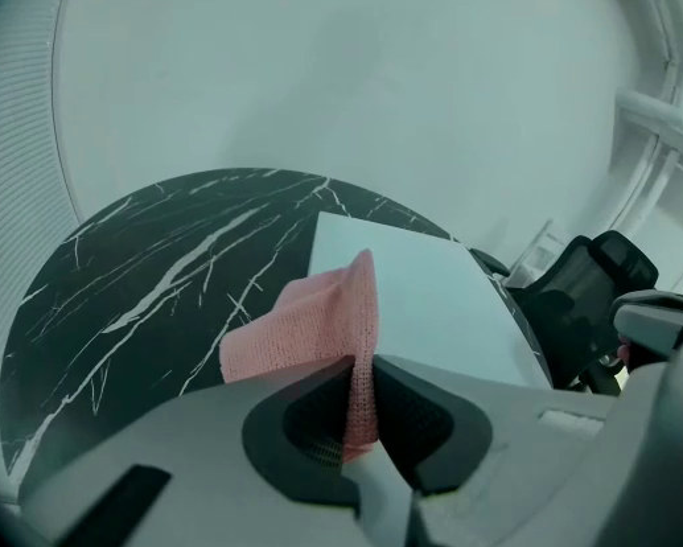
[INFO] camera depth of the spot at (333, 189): 48.0 cm
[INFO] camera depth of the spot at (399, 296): 18.4 cm
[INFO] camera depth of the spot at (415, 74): 48.0 cm
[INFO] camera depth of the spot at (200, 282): 20.3 cm
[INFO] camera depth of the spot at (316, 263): 18.8 cm
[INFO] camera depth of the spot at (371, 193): 53.1 cm
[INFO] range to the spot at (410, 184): 80.3 cm
